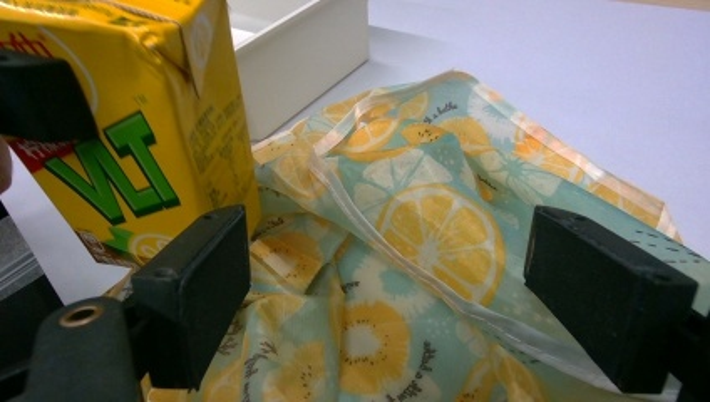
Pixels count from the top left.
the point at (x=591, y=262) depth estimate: 0.070 m.
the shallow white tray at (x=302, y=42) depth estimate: 0.279 m.
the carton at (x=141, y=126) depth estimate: 0.101 m.
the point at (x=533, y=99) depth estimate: 0.277 m.
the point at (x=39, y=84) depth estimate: 0.089 m.
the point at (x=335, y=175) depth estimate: 0.141 m.
